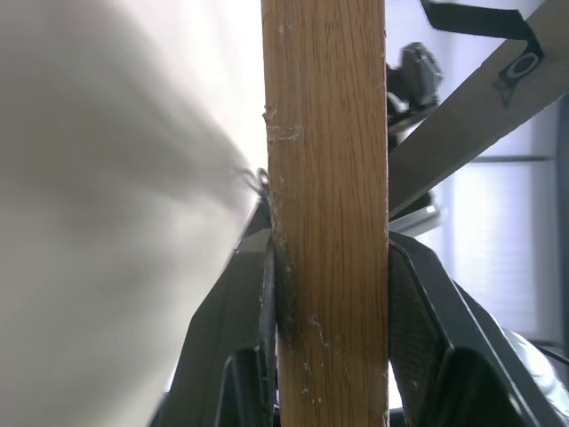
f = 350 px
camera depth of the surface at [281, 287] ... 8.0 centimeters
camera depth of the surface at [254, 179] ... 32.3 centimeters
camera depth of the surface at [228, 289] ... 6.6 centimeters
